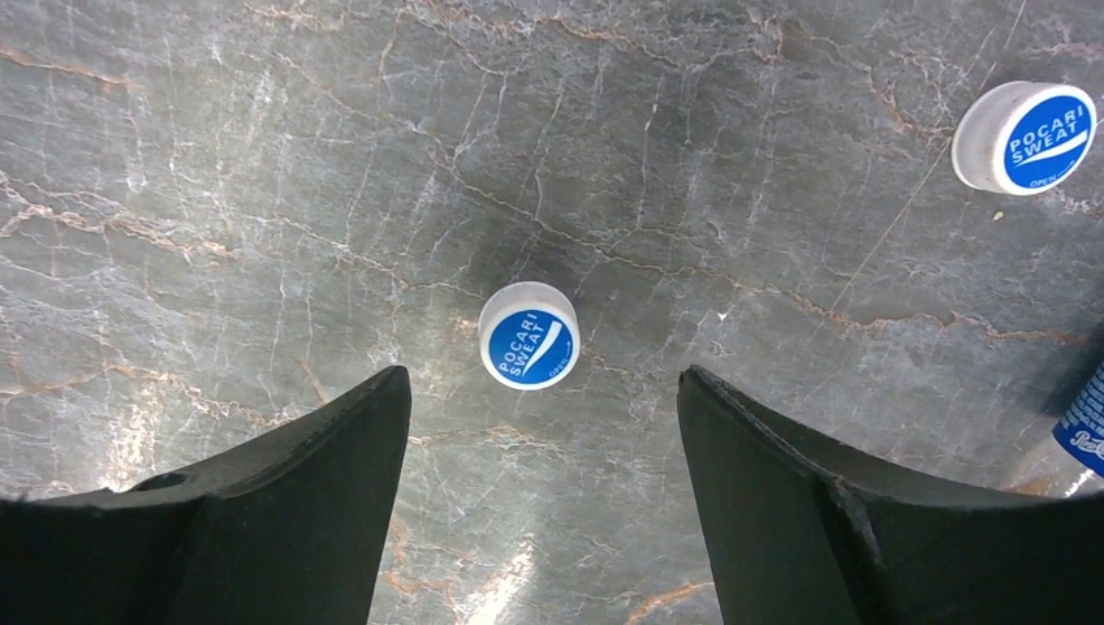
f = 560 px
> To switch this shot from landscape to portrait, suppose you rotate it a quarter turn to the right, clockwise. Would the blue label at <530, 337> then sit below or above the bottle at <1060, 469>?
Above.
> If the blue label at <530, 337> and the white cap at <1025, 133> swapped places, which one would move leftward in the picture, the white cap at <1025, 133> or the blue label at <530, 337>?
The white cap.
> If the white cap at <1025, 133> were knocked straight sideways toward the farther of the photo's left and right edges, which edge would it head for, left or right?
Left.
> If a function returns true when its first argument is nearer the camera, does `check(the bottle at <1060, 469>, the white cap at <1025, 133>)` return true?
No.
> If you read the image row by row starting at the bottom edge, which of the bottle at <1060, 469> or the white cap at <1025, 133> comes up first?
The bottle.
> Which statement about distance from the camera is false: the white cap at <1025, 133> is nearer or the bottle at <1060, 469> is nearer?
The bottle is nearer.
